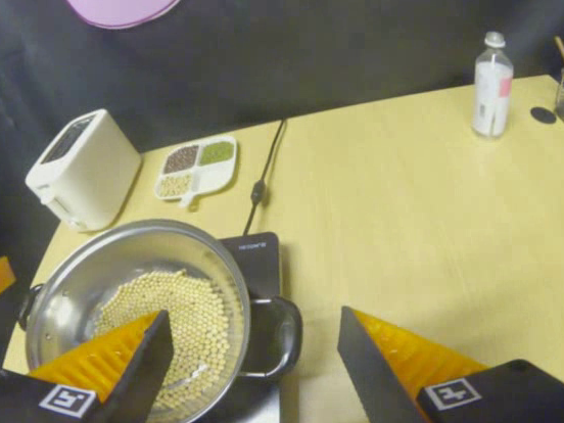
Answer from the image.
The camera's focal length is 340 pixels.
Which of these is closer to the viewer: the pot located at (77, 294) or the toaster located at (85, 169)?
pot
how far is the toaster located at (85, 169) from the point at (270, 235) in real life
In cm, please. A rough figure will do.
37
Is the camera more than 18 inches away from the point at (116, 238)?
no
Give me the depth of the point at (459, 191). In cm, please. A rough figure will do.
39
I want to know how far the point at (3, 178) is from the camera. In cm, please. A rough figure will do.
59
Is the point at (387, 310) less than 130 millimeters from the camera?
no
